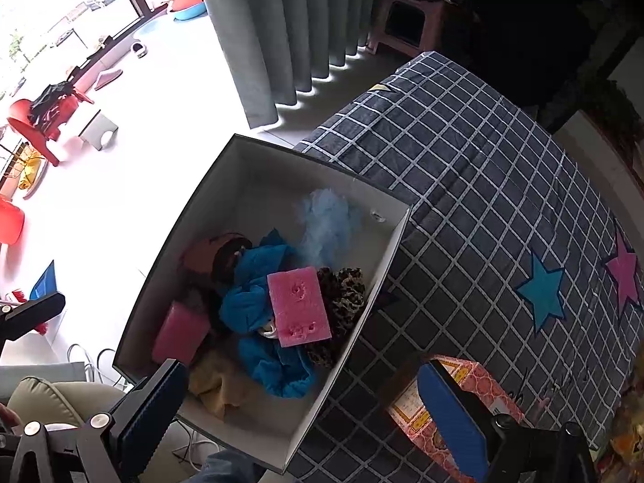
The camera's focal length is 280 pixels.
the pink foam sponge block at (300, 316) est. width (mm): 45
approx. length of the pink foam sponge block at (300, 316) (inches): 3
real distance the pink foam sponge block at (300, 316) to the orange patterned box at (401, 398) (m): 0.13
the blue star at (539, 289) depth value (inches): 12
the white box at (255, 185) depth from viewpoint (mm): 352
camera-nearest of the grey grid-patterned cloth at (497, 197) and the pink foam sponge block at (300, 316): pink foam sponge block
